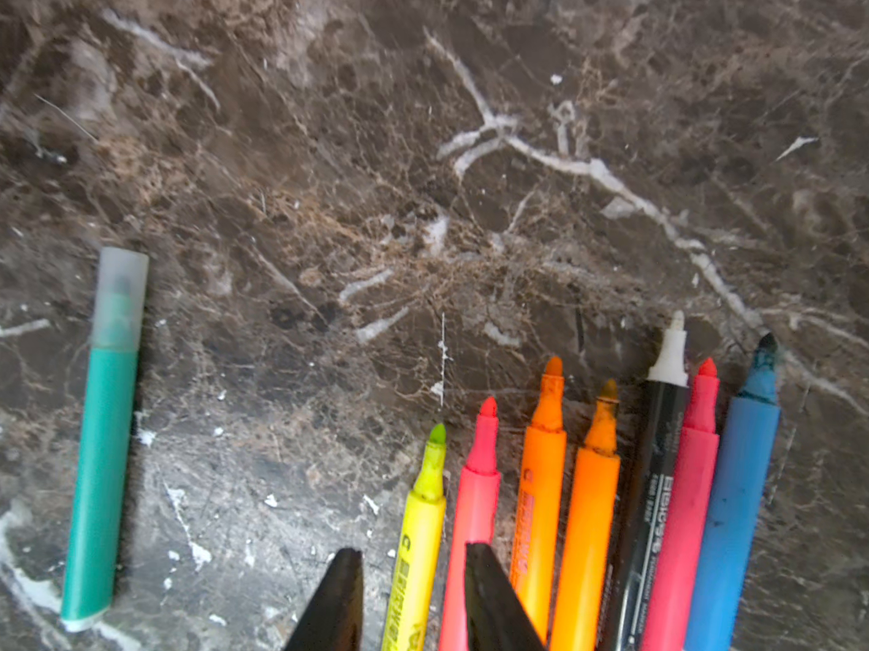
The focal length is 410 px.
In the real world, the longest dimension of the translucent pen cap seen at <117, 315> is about 3.5 centimeters.
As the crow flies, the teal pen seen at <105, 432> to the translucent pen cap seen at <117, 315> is 4.1 centimeters.
